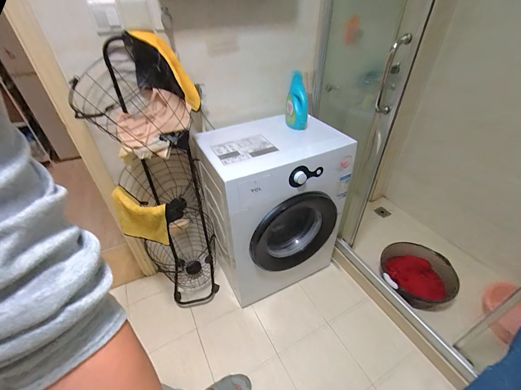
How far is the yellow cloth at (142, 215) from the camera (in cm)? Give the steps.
Opposite edges: (117, 185), (168, 245)
Physical size ≈ 32.0 cm
Size in the image = √((168 - 117)² + (245 - 185)²) = 79 px
Focal length ≈ 250 px
Depth = focal length × physical size / size in the image = 250 × 32.0 / 79 = 101.3 cm
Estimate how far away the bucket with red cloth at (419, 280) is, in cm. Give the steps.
Opposite edges: (381, 275), (457, 275)
Physical size ≈ 41.8 cm
Size in the image = 457 - 381 = 76 px
Depth = focal length × physical size / size in the image = 250 × 41.8 / 76 = 137.5 cm
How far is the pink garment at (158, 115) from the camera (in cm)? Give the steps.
Opposite edges: (117, 135), (189, 107)
Physical size ≈ 29.9 cm
Size in the image = √((189 - 117)² + (135 - 107)²) = 77 px
Depth = focal length × physical size / size in the image = 250 × 29.9 / 77 = 97.1 cm
